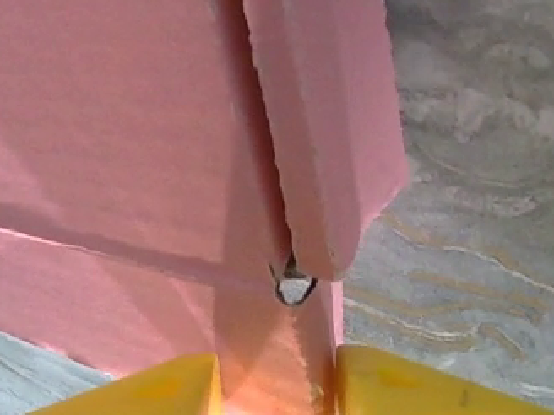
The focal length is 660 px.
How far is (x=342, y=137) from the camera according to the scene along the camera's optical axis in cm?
8.4

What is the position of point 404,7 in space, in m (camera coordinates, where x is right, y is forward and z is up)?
(0.018, 0.092, 0.029)

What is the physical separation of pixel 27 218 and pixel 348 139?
0.065 m

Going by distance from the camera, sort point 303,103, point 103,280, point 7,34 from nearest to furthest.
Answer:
point 303,103, point 7,34, point 103,280

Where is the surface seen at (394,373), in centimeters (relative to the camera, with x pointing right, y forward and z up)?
(1.5, 8.5, -2.0)

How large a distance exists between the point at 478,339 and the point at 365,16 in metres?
0.061

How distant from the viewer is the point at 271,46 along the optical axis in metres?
0.073

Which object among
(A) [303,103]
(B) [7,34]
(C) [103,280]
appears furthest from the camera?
(C) [103,280]

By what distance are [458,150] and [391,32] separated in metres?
0.021

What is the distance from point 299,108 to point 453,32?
29 mm

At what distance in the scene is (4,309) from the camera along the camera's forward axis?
0.474 feet

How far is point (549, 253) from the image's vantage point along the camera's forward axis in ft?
0.331

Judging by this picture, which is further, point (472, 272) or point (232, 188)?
point (472, 272)

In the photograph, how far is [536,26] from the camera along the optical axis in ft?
0.276

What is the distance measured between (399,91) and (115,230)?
0.050m

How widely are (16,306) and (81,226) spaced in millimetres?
40

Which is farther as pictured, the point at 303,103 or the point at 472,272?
the point at 472,272

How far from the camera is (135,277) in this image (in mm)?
110

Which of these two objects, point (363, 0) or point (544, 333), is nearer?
point (363, 0)

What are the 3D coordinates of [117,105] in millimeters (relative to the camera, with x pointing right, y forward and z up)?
(-22, 92, 14)

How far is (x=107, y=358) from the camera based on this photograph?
131mm

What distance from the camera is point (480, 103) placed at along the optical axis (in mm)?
94

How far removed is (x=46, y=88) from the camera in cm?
9.8
